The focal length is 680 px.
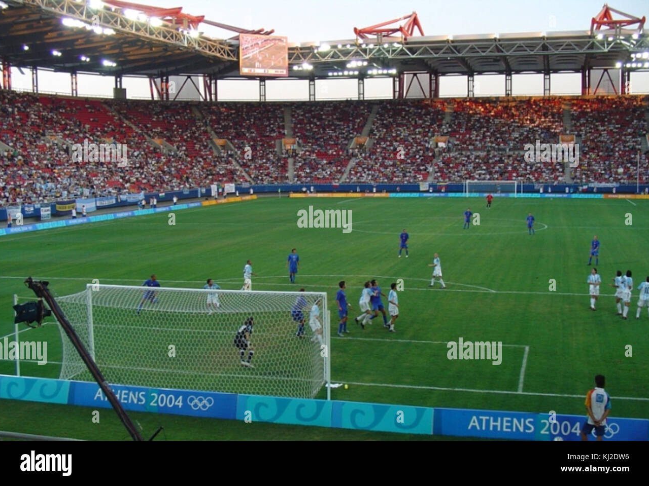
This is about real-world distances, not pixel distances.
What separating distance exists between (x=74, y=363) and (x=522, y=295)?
15785 mm

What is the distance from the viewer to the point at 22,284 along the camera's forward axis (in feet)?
94.0

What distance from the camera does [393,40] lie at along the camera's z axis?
7037 centimetres

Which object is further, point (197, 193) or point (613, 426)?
point (197, 193)

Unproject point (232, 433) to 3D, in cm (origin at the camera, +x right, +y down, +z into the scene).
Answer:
(-185, 385, 1370)

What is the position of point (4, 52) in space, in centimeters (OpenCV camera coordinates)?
(-3070, -1832, 6520)

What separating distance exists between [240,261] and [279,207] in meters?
31.3

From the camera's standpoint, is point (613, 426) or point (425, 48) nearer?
point (613, 426)

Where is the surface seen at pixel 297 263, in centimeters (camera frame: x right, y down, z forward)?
(-111, 84, 2742)

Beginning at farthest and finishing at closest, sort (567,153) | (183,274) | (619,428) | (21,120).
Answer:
1. (567,153)
2. (21,120)
3. (183,274)
4. (619,428)

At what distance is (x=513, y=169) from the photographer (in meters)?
77.9

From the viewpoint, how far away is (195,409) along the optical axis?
14.8 metres

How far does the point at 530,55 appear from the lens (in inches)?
2888

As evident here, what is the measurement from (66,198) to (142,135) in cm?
2141

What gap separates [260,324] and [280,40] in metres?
53.3

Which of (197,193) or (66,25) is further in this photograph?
(197,193)

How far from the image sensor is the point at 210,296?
67.5ft

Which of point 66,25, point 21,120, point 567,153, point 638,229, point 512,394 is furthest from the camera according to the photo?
point 567,153

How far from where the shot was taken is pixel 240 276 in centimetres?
2944

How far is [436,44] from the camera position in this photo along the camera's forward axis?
6875 centimetres

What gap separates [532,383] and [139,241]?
1196 inches

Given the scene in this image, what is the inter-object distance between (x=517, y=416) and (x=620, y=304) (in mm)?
11229

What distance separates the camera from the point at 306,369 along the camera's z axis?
16859 mm
